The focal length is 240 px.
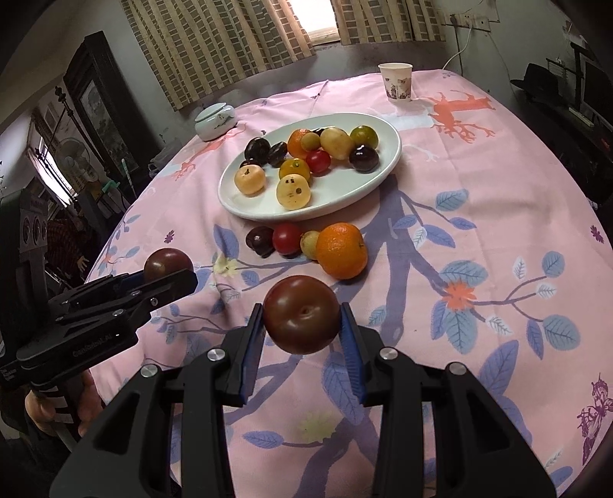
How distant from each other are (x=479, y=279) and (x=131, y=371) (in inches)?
14.15

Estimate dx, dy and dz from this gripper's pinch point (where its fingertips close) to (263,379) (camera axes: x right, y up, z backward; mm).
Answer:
(-32, -62, -30)

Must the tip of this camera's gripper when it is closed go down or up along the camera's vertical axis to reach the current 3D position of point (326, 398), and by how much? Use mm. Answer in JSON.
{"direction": "down", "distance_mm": 67}

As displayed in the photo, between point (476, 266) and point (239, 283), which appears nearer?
point (476, 266)

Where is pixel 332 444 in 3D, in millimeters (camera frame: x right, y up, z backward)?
(19, -123, -111)

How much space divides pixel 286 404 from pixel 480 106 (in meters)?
0.532

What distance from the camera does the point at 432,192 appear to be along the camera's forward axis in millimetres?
219

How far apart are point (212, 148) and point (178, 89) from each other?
998 mm

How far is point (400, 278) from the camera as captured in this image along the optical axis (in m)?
0.180

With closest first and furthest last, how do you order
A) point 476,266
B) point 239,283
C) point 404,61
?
point 476,266
point 239,283
point 404,61

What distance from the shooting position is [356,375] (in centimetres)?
7.2

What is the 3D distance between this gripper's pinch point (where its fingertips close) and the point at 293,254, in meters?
0.110

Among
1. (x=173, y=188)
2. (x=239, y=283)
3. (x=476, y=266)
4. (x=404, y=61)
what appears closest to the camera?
(x=476, y=266)

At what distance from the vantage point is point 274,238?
0.742ft

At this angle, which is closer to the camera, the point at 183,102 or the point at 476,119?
the point at 476,119

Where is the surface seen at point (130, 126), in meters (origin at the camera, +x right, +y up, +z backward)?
(-1.252, 0.894, -1.189)

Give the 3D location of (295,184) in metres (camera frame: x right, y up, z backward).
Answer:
(-0.009, 0.069, -0.240)

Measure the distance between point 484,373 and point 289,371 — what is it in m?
0.143

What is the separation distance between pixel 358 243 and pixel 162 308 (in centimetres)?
23.6

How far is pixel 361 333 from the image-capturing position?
8.9 centimetres

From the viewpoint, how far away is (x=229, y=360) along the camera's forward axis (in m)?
0.073

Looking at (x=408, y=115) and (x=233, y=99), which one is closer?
(x=408, y=115)

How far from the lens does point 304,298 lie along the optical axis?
0.348 ft

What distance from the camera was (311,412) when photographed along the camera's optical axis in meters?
0.135

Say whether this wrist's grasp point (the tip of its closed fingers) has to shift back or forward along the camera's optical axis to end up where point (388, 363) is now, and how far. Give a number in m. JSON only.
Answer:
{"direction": "back", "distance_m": 0.061}

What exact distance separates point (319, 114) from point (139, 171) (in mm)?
1599

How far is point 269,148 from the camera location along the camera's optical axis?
338 millimetres
